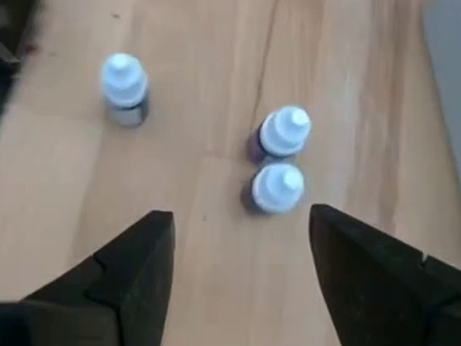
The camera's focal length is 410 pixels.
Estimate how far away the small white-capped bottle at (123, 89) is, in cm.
15.2
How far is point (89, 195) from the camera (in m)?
0.176
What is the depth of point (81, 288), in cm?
6.3
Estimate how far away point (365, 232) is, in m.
0.087
